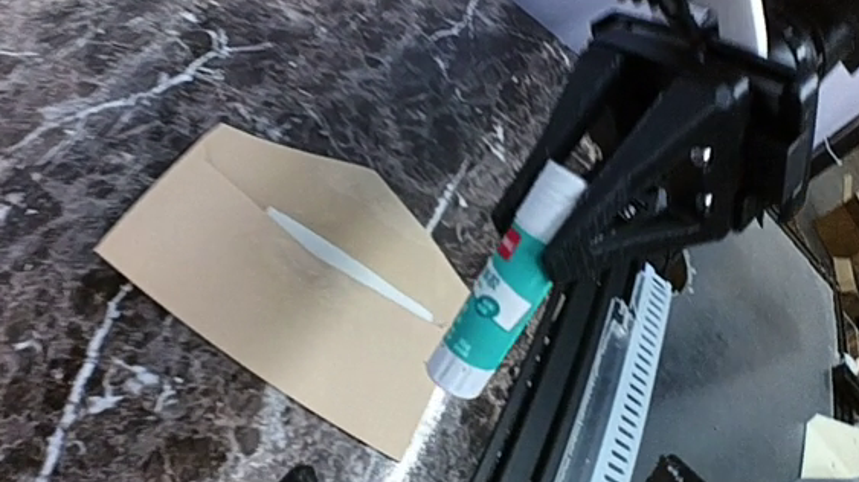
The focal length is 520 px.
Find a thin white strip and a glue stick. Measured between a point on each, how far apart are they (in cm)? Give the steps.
Thin white strip: pixel (324, 249), depth ≈ 32.3 cm
Glue stick: pixel (510, 290), depth ≈ 17.0 cm
Difference in the image plane ≈ 10.7 cm
Depth difference = 32.3 − 17.0 = 15.3 cm
Distance = √(difference in the image plane² + depth difference²) = √(10.7² + 15.3²) = 18.7 cm
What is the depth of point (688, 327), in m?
0.49
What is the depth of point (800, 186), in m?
0.17
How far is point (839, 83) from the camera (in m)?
0.60
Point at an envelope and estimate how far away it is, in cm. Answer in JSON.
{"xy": [199, 244], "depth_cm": 28.2}
